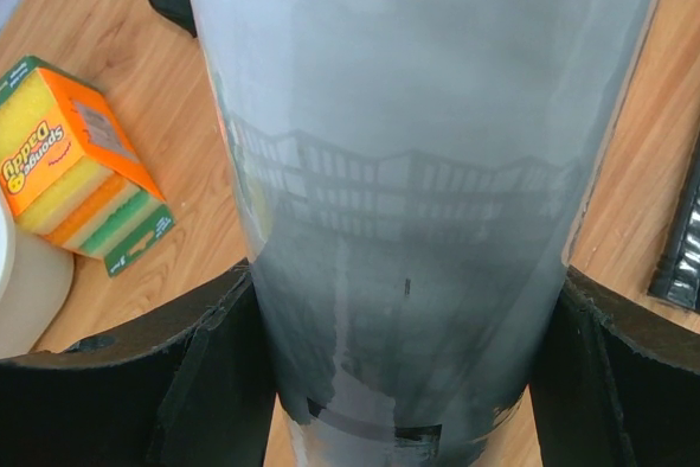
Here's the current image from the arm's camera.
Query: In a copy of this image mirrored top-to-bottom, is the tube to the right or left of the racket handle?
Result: left
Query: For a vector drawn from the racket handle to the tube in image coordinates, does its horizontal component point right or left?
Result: left
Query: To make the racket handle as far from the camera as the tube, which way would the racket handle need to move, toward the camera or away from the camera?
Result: toward the camera
